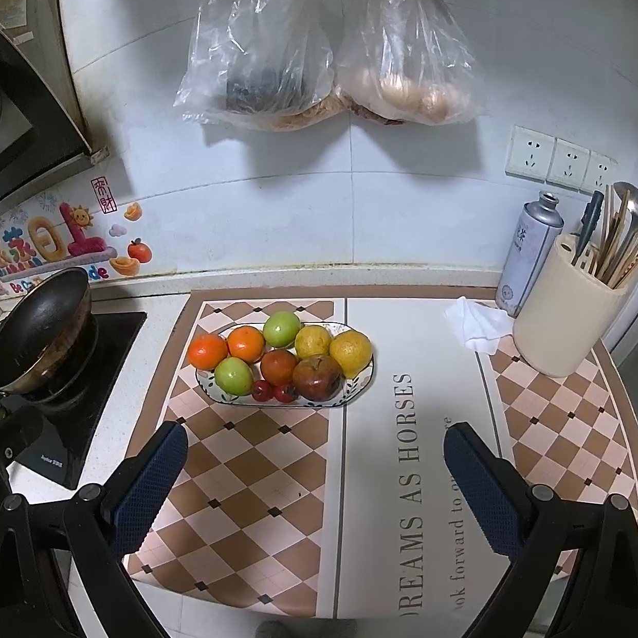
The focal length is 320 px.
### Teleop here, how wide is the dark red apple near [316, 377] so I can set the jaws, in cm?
~6.6 cm.

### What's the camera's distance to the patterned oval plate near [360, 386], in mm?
~441 mm.

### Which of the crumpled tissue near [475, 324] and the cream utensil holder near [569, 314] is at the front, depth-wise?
The cream utensil holder.

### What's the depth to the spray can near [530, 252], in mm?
~432 mm.

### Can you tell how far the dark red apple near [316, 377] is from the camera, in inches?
~16.2 in.

